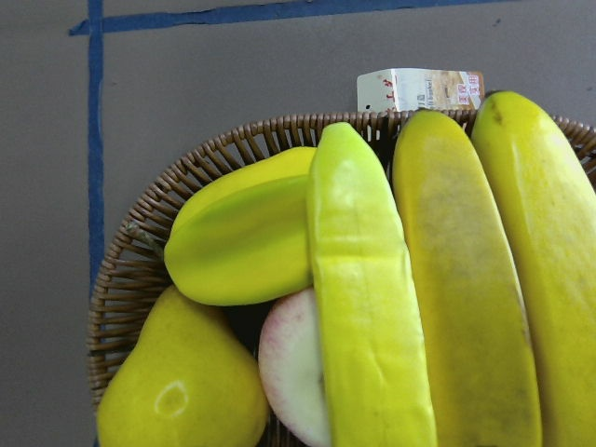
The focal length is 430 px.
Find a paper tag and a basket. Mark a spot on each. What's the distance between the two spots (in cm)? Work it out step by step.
Paper tag: pixel (392, 88), depth ~ 24.7 cm
Basket: pixel (133, 277), depth ~ 22.6 cm
Gap in the image plane ~ 17.5 cm
Depth gap = 24.7 - 22.6 = 2.1 cm
Distance = sqrt(gap in the image plane**2 + depth gap**2) = sqrt(17.5**2 + 2.1**2) = 17.6 cm
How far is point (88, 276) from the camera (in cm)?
26.5
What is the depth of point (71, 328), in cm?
26.4
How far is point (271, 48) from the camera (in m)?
0.26
